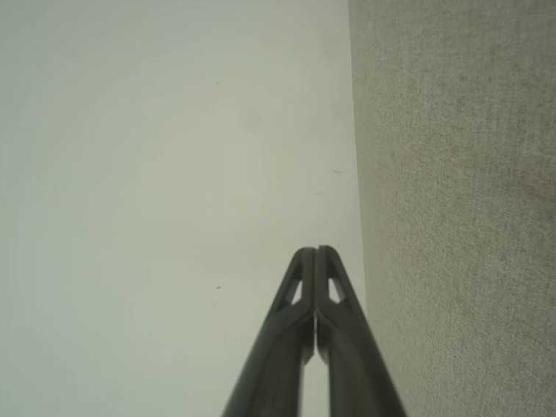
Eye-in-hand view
**Question:** Depth-wise, which is further back, the spot at x=527, y=298 or the spot at x=221, y=110?
A) the spot at x=527, y=298
B) the spot at x=221, y=110
**Answer:** B)

**Question:** Depth-wise, which is further back, the spot at x=484, y=326 or the spot at x=353, y=253?
A) the spot at x=484, y=326
B) the spot at x=353, y=253
**Answer:** B)

**Question:** Depth-wise, which is further back, the spot at x=98, y=30 or the spot at x=230, y=337?
A) the spot at x=230, y=337
B) the spot at x=98, y=30
**Answer:** A)

**Question:** Estimate depth: the spot at x=205, y=289.
A) 242.0 cm
B) 64.9 cm
C) 125.4 cm
**Answer:** B)

**Question:** What's the as-the-crow-flies distance from the spot at x=527, y=298 to the spot at x=98, y=30?
A) 30.1 cm
B) 56.7 cm
**Answer:** B)

**Question:** how far is it the spot at x=353, y=253 to the spot at x=221, y=110
A) 46.0 cm
B) 15.8 cm
C) 22.6 cm
D) 32.2 cm
**Answer:** D)

